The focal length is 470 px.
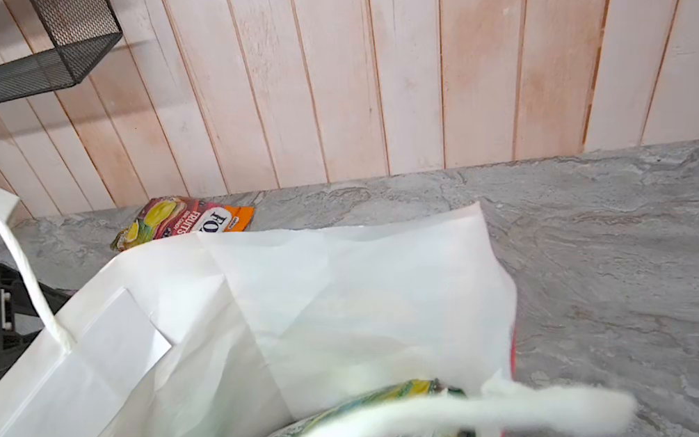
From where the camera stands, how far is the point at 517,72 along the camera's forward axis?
55.4 cm

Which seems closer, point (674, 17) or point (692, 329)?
point (692, 329)

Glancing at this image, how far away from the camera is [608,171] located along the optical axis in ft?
1.89

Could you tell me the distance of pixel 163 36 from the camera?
1.758ft

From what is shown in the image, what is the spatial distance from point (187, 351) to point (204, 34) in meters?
0.42

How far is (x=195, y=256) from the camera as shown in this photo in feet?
0.66

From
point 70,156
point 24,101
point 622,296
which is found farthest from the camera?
point 70,156

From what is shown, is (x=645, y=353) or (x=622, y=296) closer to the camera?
(x=645, y=353)

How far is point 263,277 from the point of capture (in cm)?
21.6

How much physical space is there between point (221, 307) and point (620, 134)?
1.671ft

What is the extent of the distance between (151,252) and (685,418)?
15.17 inches

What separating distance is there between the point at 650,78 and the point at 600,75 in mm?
43

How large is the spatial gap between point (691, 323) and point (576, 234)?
0.11 meters

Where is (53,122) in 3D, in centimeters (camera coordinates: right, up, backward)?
(-43.3, 13.6, -61.0)

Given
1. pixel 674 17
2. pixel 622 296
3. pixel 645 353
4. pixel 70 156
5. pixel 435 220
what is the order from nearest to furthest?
pixel 435 220 < pixel 645 353 < pixel 622 296 < pixel 674 17 < pixel 70 156

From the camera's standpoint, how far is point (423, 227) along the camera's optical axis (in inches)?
7.32

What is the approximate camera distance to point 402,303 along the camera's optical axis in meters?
0.21

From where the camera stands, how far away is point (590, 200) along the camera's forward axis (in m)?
0.55

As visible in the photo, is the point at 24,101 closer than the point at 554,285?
No

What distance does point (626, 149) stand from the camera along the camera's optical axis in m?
0.59

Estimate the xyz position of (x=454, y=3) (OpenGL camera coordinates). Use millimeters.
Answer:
(93, 196, -514)

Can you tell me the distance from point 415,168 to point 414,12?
0.17 meters

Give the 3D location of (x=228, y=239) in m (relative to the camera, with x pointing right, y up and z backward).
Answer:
(-0.055, -0.009, -0.201)
